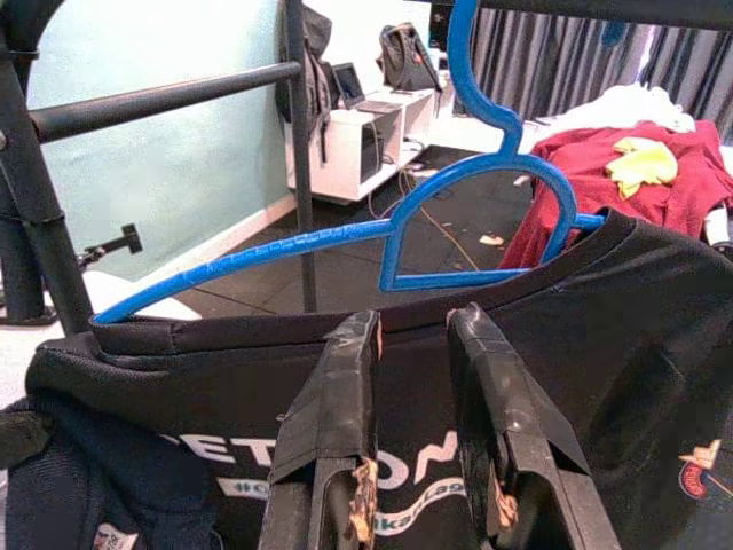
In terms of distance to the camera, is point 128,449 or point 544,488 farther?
point 128,449

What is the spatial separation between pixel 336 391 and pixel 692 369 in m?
0.212

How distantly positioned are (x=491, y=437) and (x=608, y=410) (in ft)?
0.654

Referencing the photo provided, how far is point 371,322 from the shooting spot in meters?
0.101

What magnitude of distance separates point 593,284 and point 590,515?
14.4 centimetres

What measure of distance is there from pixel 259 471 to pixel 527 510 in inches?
7.79

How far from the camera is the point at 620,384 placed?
22.3 cm

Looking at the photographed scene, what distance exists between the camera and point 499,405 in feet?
0.232

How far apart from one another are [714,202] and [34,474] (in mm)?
1337

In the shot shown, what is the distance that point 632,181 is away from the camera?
1.234 meters

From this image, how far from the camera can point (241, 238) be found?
6.005 ft

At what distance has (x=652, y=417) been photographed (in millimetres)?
226

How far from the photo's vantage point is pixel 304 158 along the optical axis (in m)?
0.810

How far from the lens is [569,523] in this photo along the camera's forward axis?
0.060 metres

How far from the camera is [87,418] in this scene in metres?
0.207

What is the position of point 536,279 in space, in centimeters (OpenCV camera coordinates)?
(6.8, 0.4, 18.6)

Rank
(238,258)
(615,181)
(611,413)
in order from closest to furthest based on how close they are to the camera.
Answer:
1. (238,258)
2. (611,413)
3. (615,181)

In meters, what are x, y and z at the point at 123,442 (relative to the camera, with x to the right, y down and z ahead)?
(-0.115, 0.081, 0.215)

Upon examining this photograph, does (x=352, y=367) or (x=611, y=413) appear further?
(x=611, y=413)

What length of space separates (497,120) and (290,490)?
0.132 m

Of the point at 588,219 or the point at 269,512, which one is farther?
the point at 588,219

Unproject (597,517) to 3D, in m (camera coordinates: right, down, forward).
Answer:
(0.030, 0.033, 0.061)

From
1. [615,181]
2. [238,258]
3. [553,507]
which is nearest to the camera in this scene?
[553,507]
